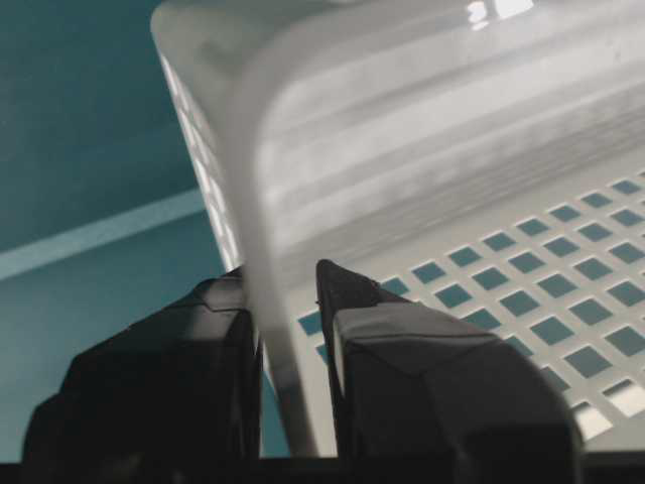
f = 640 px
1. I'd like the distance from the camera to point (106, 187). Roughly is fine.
around 325 millimeters
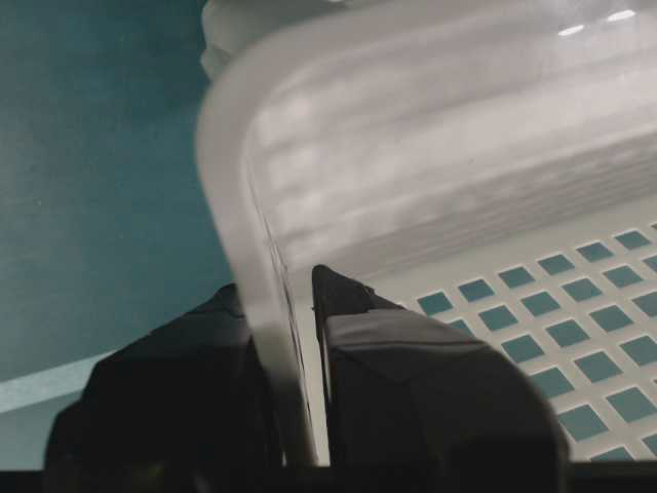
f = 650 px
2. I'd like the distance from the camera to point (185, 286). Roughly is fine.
around 229 millimeters
